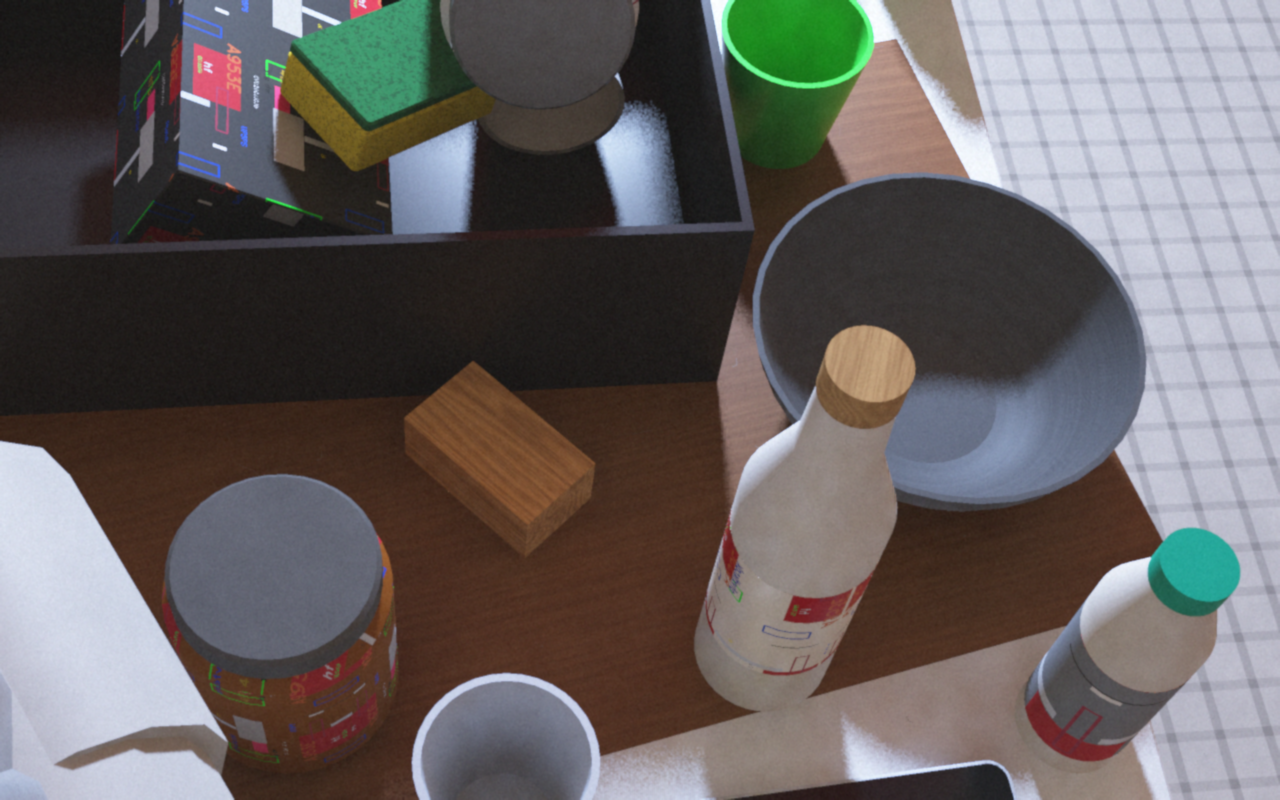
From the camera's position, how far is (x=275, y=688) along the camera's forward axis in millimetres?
623

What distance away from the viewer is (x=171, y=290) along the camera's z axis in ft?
2.329

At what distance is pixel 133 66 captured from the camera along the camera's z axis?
0.799 m

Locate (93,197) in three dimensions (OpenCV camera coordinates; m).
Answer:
(-0.272, -0.101, 0.842)

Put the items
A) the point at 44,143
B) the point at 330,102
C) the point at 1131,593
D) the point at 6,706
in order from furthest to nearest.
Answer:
the point at 44,143 → the point at 330,102 → the point at 1131,593 → the point at 6,706

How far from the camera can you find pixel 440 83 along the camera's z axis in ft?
2.505

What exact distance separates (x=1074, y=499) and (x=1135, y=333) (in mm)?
84

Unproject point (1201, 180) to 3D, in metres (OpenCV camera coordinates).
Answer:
(0.581, -0.227, 1.750)

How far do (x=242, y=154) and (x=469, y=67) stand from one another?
0.106 metres

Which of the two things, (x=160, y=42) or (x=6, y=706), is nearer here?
(x=6, y=706)

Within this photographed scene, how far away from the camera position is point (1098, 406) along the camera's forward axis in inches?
31.15

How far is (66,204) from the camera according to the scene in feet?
2.750

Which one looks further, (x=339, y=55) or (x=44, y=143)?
(x=44, y=143)

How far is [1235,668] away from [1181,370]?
30.6 cm

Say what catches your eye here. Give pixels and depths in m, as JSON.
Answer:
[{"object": "cup", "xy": [796, 55], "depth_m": 0.902}, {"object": "sponge", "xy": [381, 83], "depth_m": 0.751}]

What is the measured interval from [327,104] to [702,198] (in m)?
0.183

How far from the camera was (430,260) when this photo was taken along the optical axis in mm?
713

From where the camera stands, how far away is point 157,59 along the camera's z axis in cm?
77.2
